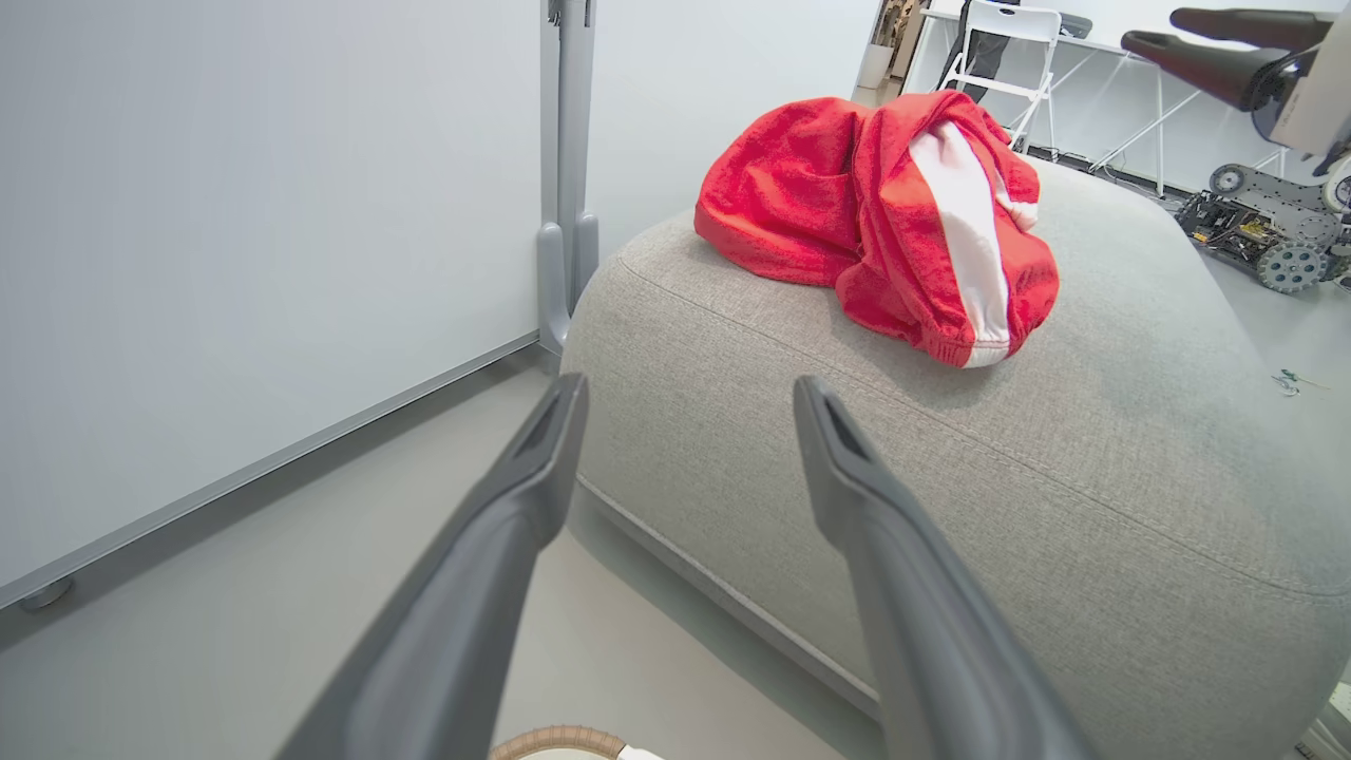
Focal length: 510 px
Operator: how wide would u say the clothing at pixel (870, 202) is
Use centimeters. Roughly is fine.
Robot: 14
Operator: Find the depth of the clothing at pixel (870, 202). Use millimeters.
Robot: 296
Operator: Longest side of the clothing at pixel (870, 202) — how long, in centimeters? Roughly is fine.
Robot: 22
